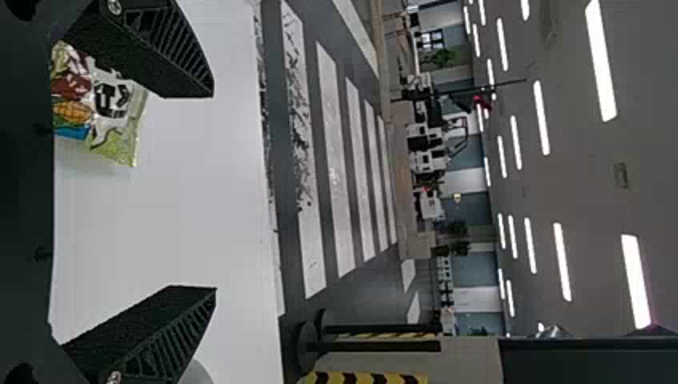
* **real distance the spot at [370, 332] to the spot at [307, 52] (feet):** 7.8
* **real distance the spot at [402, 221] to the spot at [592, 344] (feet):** 17.7
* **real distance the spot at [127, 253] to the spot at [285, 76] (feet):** 7.9
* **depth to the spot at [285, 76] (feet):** 8.3
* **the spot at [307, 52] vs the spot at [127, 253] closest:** spot at [127, 253]
